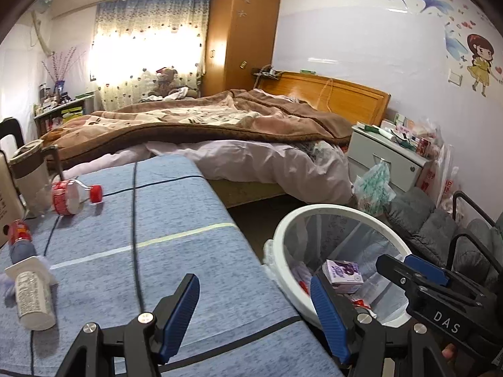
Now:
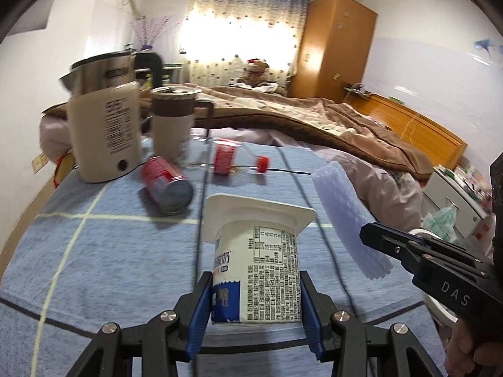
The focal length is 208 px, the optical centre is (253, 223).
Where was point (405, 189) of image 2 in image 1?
[322, 159]
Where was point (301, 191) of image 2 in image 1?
[133, 208]
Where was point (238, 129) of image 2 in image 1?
[116, 152]
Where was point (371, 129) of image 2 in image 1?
[280, 107]
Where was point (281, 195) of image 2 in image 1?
[109, 220]
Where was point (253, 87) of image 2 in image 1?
[163, 97]
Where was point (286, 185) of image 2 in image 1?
[120, 207]
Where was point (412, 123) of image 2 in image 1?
[326, 90]
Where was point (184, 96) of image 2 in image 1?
[28, 153]
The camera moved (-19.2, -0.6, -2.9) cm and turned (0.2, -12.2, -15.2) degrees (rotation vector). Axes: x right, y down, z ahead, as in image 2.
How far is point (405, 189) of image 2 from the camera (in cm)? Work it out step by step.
Same point in image 1: (322, 159)
Lens distortion: too large to triangulate
Depth by eye ≈ 78.4 cm
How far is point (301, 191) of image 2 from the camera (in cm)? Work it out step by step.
Same point in image 1: (133, 208)
Lens distortion: too large to triangulate
Depth by eye ≈ 34.3 cm
